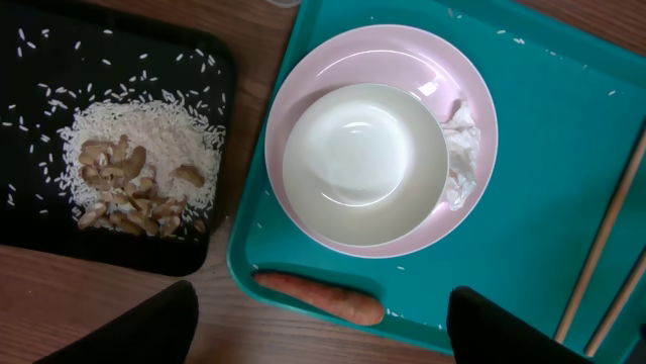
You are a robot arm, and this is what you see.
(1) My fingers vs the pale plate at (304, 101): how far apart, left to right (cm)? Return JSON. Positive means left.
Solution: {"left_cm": 1.5}
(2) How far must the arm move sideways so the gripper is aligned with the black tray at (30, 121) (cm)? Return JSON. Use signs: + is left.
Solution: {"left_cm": 23.9}
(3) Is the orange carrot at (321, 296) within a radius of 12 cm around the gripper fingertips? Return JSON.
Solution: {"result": false}
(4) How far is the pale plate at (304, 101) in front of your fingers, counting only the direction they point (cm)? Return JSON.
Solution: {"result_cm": 19.1}
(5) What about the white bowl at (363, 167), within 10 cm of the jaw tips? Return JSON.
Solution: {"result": false}
